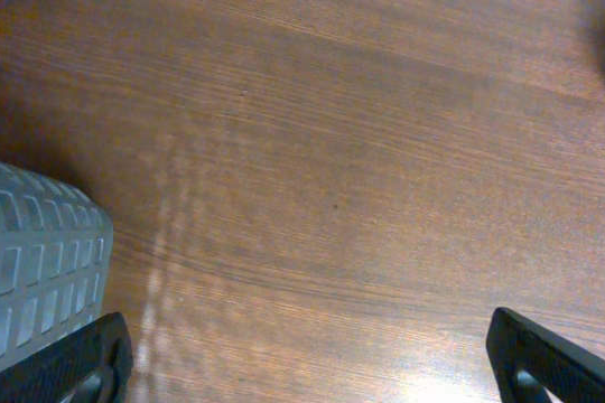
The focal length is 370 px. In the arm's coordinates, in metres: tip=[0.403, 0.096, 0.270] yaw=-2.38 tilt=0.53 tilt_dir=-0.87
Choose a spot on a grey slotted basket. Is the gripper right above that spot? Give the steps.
Grey slotted basket: at (33, 233)
Where the gripper would land: (300, 254)
Gap right in the picture ≈ -0.169 m
Gap up in the picture ≈ 0.021 m
Picture right, in the arm's axes = (cos(yaw), sin(yaw)) = (cos(-2.38), sin(-2.38)) = (-0.724, -0.690)
Picture up, in the arm's axes = (-sin(yaw), cos(yaw)) = (0.690, -0.724)
Move = gap right × picture right + gap up × picture up = -0.169 × (-0.724, -0.690) + 0.021 × (0.690, -0.724) = (0.137, 0.101) m
Goal = tip + move = (0.403, 0.096) + (0.137, 0.101) = (0.540, 0.197) m
Distance to move = √(0.137² + 0.101²) = 0.170 m
Lined up (within 0.02 m)? 0.170 ≥ 0.02, so no
